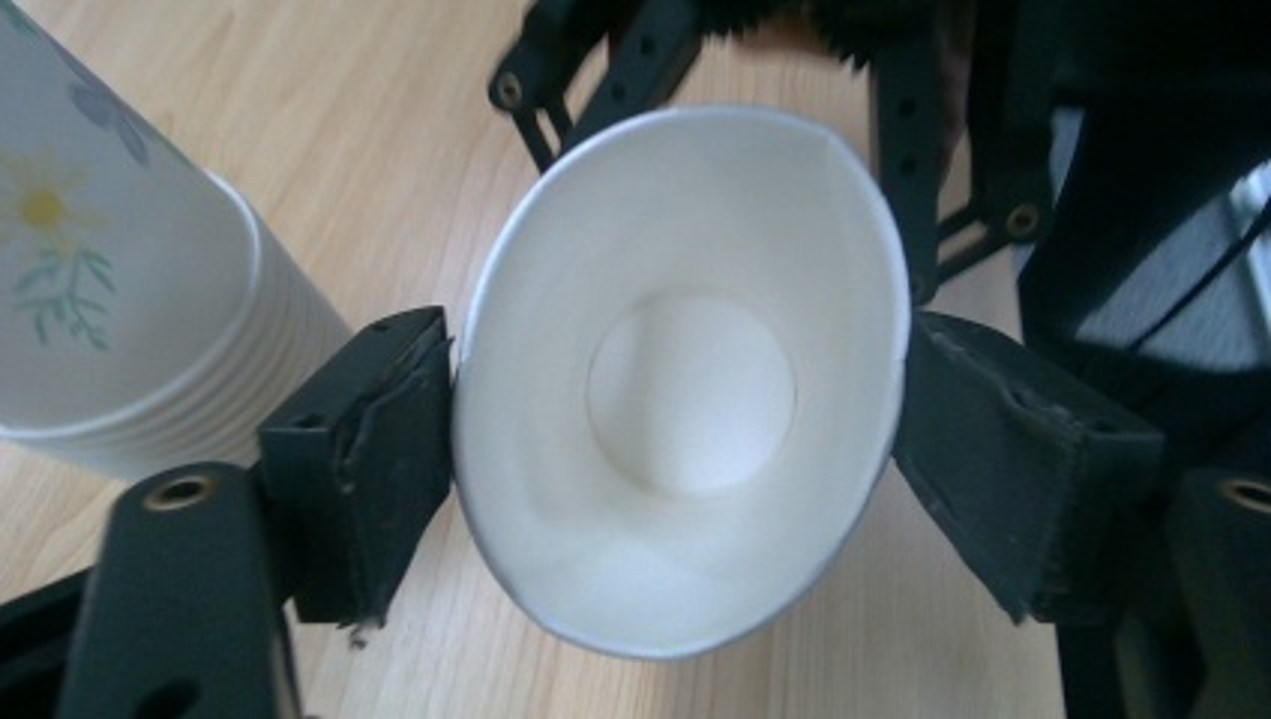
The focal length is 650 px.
The width of the cup at pixel (681, 381) is 66mm.
Seen from the camera, the cup at pixel (681, 381) lies at a depth of 124mm.
